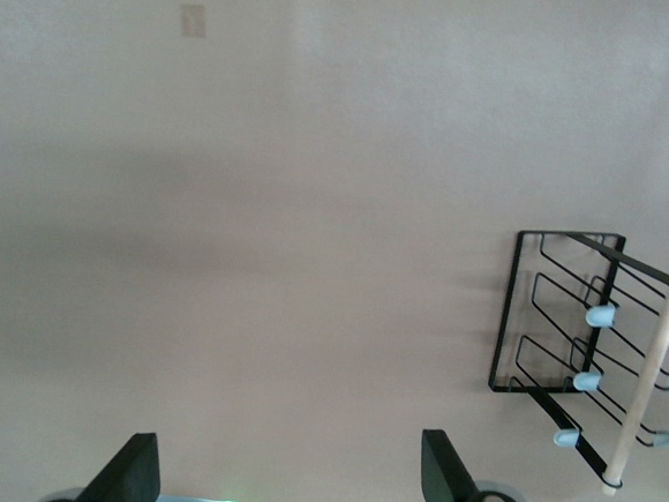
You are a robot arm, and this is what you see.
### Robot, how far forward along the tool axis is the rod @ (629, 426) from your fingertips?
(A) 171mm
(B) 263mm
(B) 263mm

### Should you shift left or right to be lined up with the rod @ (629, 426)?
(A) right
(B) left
(A) right

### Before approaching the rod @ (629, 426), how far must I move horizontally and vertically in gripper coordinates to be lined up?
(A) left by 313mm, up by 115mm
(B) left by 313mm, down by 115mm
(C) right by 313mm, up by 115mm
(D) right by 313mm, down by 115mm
(D) right by 313mm, down by 115mm

